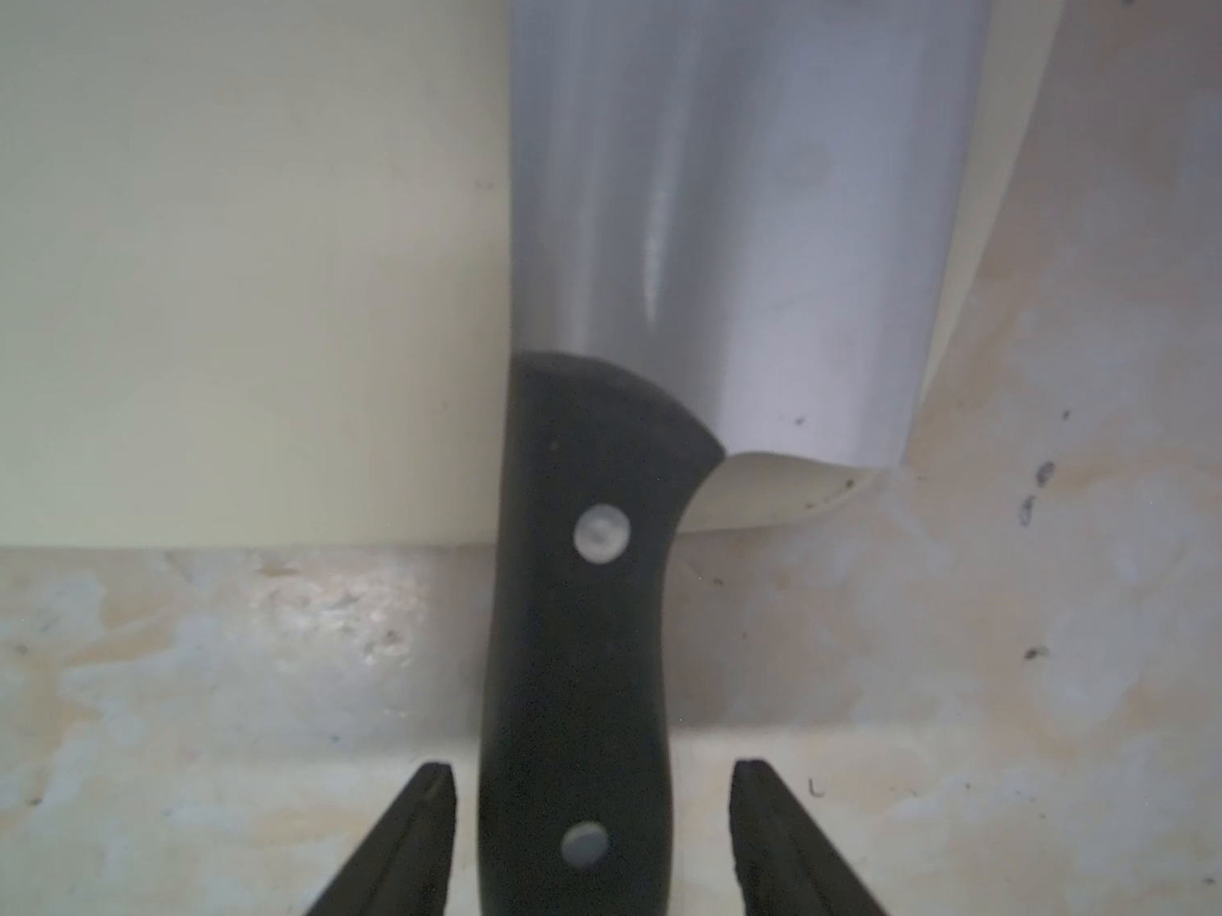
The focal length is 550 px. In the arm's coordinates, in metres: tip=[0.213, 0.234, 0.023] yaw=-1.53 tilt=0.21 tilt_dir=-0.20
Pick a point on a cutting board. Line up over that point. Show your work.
Cutting board: pixel (159, 239)
Spot straight below the gripper: (596, 754)
Error right in the image ≈ -0.060 m
Error up in the image ≈ 0.080 m
Image right, in the arm's axes = (cos(yaw), sin(yaw)) = (cos(-1.53), sin(-1.53)) = (0.041, -0.999)
Image up, in the arm's axes = (-sin(yaw), cos(yaw)) = (0.999, 0.041)
Move = error right · image right + error up · image up = -0.060 · (0.041, -0.999) + 0.080 · (0.999, 0.041) = (0.077, 0.063) m
Target = tip + move = (0.213, 0.234) + (0.077, 0.063) = (0.290, 0.297) m
Distance to move = √(0.077² + 0.063²) = 0.099 m
Already lined up (within 0.02 m)? 0.099 ≥ 0.02, so no
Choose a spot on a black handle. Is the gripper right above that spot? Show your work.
Black handle: pixel (576, 660)
Spot straight below the gripper: (596, 754)
Error right in the image ≈ -0.003 m
Error up in the image ≈ 0.027 m
Image right, in the arm's axes = (cos(yaw), sin(yaw)) = (cos(-1.53), sin(-1.53)) = (0.041, -0.999)
Image up, in the arm's axes = (-sin(yaw), cos(yaw)) = (0.999, 0.041)
Move = error right · image right + error up · image up = -0.003 · (0.041, -0.999) + 0.027 · (0.999, 0.041) = (0.027, 0.004) m
Target = tip + move = (0.213, 0.234) + (0.027, 0.004) = (0.240, 0.238) m
Distance to move = √(0.027² + 0.004²) = 0.027 m
Lined up (within 0.02 m)? 0.027 ≥ 0.02, so no
